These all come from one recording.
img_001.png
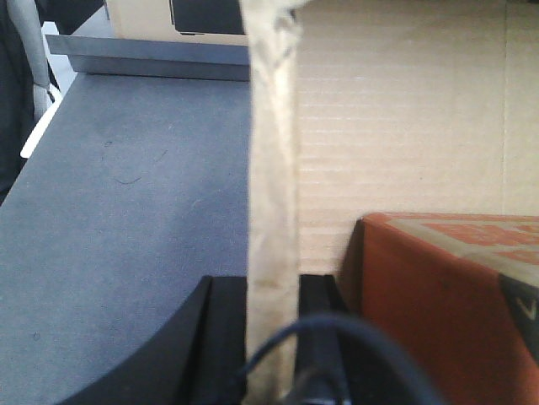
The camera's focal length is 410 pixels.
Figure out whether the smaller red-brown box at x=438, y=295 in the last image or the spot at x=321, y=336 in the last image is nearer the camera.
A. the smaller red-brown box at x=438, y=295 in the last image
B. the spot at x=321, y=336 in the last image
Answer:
B
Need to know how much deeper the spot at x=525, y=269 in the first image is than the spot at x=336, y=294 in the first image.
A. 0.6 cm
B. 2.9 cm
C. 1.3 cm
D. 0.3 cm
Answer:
B
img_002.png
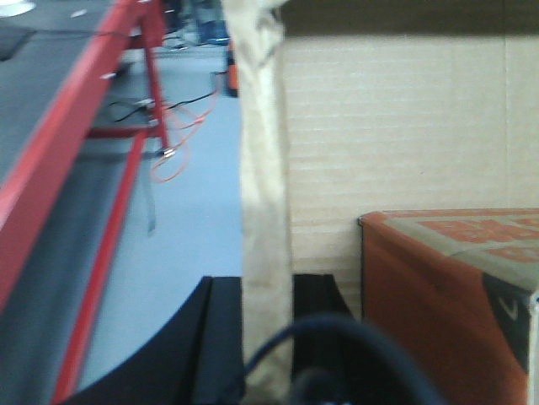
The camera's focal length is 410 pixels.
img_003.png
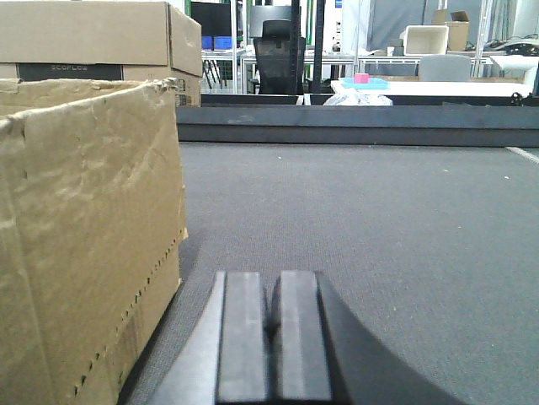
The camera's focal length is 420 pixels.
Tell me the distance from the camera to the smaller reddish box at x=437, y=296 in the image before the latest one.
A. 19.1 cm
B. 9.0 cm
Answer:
A
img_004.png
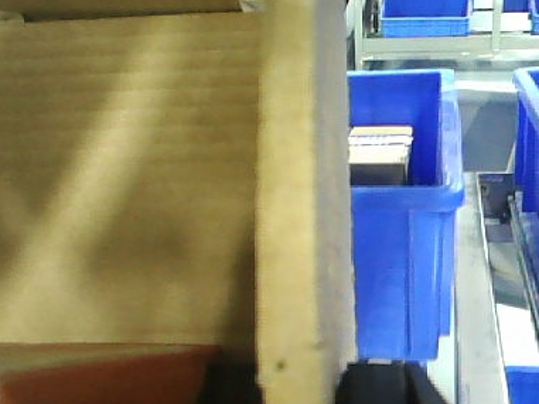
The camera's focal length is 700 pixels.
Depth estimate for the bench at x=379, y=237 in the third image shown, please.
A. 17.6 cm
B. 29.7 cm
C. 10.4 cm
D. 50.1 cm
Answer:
D
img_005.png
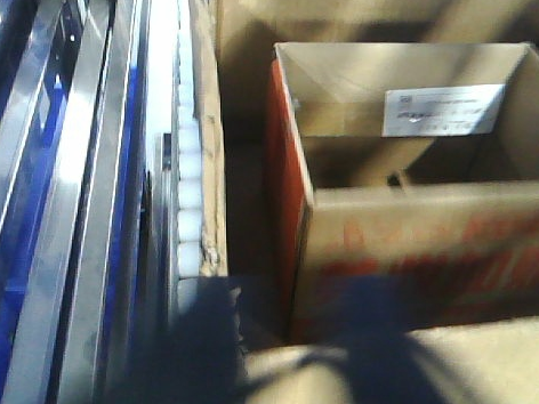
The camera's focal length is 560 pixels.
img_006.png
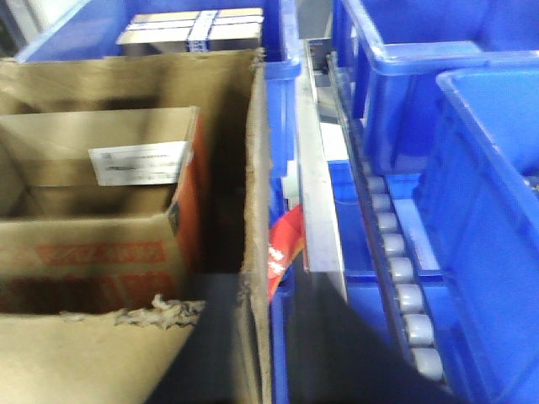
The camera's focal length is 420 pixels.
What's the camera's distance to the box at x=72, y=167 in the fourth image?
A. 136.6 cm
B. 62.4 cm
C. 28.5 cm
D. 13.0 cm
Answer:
C
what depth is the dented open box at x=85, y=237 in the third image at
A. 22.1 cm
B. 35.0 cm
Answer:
A
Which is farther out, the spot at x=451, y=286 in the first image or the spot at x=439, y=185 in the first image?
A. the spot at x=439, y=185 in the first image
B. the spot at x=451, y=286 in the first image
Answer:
A
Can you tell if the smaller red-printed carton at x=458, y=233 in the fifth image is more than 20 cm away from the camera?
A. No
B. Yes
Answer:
B
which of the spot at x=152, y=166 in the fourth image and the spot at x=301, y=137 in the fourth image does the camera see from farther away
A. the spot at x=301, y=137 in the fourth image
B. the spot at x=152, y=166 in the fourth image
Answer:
B
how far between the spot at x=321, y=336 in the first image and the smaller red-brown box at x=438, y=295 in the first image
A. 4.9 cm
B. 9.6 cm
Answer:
B
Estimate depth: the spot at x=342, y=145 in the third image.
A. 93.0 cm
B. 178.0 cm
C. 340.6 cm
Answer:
A
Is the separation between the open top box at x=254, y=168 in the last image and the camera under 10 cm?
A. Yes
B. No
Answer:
B
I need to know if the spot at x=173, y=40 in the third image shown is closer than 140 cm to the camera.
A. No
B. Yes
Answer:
B
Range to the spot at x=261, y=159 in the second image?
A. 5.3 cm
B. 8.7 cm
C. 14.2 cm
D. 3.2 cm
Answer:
B
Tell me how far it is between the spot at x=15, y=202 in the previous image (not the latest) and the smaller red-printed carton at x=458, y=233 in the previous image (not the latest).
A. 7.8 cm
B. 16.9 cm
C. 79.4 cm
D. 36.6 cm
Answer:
D
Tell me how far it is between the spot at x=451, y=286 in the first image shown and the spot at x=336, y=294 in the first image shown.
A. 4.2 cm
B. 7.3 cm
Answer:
B
